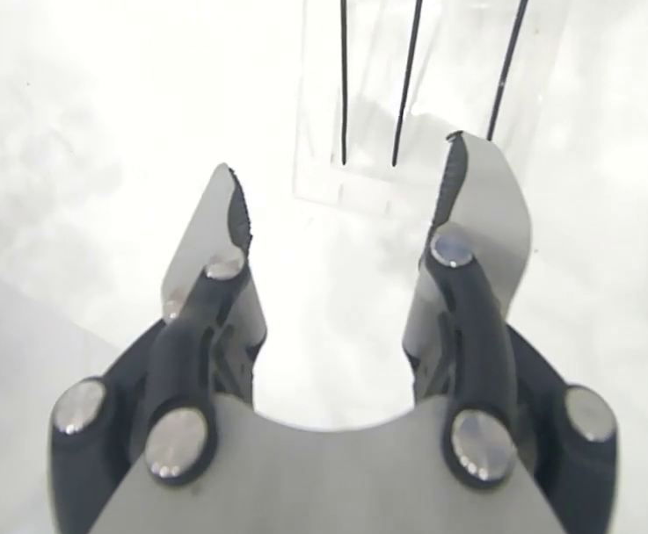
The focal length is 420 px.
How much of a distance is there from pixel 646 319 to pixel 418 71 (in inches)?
6.06

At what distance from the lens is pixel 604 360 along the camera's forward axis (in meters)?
0.201

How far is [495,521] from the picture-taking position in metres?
0.058

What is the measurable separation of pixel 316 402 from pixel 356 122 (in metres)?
0.190

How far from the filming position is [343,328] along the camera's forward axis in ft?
0.828

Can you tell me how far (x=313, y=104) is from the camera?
0.623 ft

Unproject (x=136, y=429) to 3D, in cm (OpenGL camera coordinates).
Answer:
(-3.1, -2.6, -7.6)

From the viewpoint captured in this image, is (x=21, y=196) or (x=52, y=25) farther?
(x=21, y=196)

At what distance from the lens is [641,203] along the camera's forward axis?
160 mm

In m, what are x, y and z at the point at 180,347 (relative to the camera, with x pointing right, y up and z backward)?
(-0.025, -0.013, -0.077)

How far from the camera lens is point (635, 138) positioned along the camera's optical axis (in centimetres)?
14.8

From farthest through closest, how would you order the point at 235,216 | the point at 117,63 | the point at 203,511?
the point at 117,63, the point at 235,216, the point at 203,511

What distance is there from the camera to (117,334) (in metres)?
0.343

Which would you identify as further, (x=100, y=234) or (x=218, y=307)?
(x=100, y=234)

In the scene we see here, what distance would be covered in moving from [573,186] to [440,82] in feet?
0.247

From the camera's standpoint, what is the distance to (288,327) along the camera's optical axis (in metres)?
0.268

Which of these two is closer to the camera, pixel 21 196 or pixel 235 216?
pixel 235 216

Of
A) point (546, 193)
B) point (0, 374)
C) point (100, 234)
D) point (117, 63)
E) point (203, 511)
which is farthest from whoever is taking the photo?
point (0, 374)

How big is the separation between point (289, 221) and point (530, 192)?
0.126 m

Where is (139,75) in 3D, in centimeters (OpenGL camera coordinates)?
(-10.9, 11.5, -22.1)

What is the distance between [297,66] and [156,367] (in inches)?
6.30

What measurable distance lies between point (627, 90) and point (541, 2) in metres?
0.050

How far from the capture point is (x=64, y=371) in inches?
74.39
